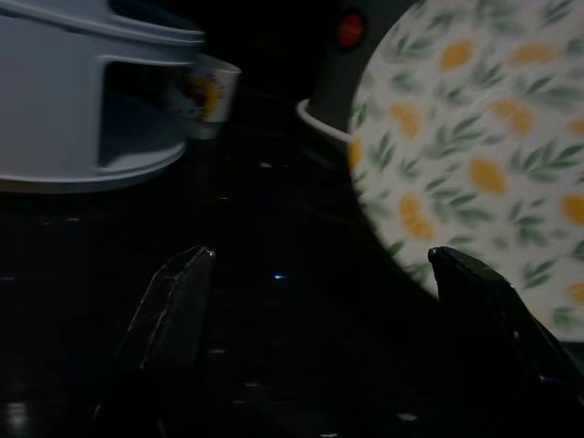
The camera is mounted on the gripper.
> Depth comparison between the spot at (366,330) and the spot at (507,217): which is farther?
the spot at (366,330)
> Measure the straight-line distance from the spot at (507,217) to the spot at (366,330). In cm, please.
10.0 cm
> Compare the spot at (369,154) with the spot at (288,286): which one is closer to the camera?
the spot at (369,154)
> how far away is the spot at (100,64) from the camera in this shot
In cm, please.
22.9 cm
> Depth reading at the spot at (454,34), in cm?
20.8 cm
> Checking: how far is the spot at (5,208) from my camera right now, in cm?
21.7 cm
